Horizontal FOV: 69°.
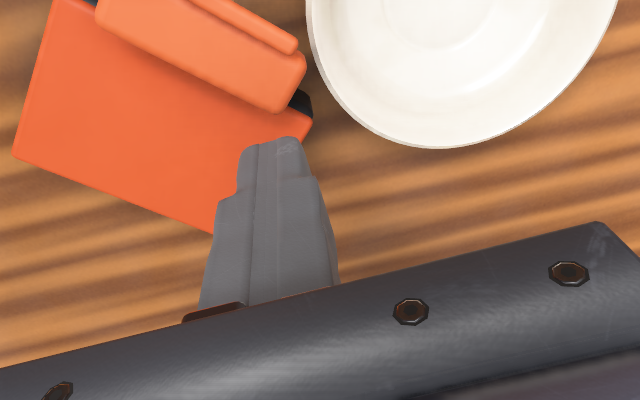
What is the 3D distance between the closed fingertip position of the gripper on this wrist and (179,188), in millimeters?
56

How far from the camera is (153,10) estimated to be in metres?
0.14

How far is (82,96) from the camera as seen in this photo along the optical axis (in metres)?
0.17

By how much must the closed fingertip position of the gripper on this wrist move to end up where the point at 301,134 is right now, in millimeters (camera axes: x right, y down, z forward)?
(7, -14, 27)

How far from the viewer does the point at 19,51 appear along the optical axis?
0.616ft

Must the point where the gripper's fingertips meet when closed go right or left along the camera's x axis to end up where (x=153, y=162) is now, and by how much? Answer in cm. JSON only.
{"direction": "left", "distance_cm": 5.1}

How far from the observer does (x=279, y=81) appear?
151 mm

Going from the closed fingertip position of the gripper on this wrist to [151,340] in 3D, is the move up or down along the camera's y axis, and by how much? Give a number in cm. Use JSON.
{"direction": "down", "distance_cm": 3.2}

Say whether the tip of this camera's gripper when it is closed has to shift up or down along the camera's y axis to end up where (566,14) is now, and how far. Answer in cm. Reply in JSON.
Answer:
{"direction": "up", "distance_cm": 6.0}

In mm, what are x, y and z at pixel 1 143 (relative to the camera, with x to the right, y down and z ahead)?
(-142, -25, 208)

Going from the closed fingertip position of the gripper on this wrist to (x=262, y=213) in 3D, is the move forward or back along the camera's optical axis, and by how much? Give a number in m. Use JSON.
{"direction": "back", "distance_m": 0.040}

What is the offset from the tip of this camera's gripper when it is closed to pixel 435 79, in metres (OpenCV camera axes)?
(0.063, -0.040, 0.043)

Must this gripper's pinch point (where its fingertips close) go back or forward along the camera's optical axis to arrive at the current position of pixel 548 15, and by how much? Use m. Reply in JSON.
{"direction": "forward", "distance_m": 0.028}

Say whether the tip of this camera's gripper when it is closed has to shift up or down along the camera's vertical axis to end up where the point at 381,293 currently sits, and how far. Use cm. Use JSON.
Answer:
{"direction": "down", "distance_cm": 2.4}

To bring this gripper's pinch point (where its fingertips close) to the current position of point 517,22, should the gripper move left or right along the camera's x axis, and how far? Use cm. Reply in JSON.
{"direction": "right", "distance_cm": 9.4}

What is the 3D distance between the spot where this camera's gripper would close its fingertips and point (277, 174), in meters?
0.03

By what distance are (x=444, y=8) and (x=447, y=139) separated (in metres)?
0.05

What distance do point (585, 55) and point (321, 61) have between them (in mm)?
98

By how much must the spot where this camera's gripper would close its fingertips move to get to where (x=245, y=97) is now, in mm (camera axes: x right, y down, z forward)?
(-10, -23, -2)

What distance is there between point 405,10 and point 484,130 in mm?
57
